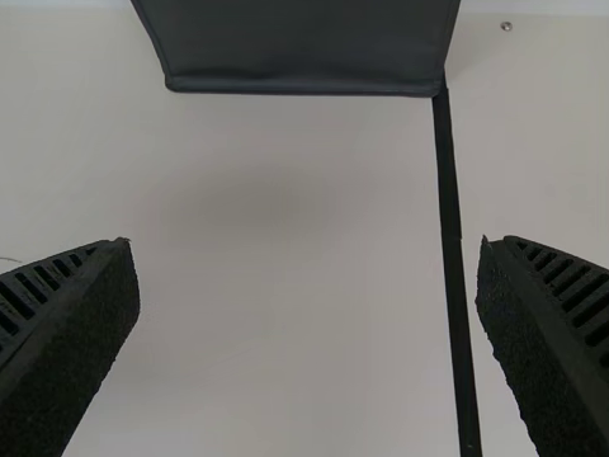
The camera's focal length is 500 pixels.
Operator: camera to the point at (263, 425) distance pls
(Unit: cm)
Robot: 40.5 cm
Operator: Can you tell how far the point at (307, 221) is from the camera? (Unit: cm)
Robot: 47.6 cm
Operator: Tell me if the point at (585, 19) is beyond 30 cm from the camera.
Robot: yes
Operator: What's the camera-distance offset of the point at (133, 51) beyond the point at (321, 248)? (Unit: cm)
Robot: 11.0 cm
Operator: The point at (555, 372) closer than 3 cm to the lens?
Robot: no
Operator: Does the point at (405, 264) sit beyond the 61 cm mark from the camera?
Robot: no
